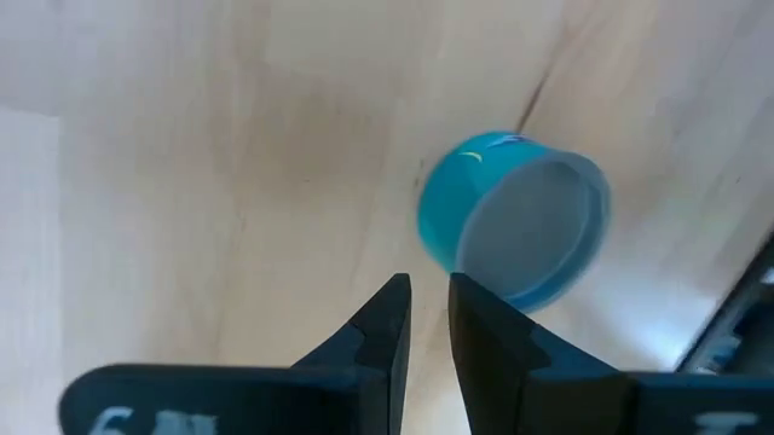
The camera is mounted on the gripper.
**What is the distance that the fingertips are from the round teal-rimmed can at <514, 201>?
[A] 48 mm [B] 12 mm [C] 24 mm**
[A] 48 mm

